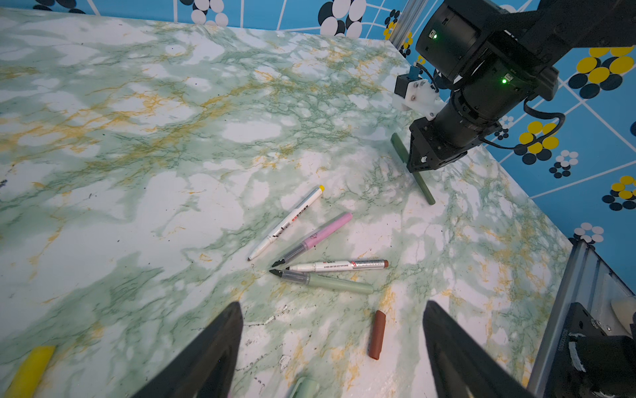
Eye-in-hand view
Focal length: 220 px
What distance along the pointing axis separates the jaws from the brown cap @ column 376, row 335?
Estimated 8.3 centimetres.
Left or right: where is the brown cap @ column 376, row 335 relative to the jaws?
Should be right.
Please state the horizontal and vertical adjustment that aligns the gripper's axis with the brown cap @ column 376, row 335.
It's 5.2 centimetres right and 15.3 centimetres down in the gripper's frame.
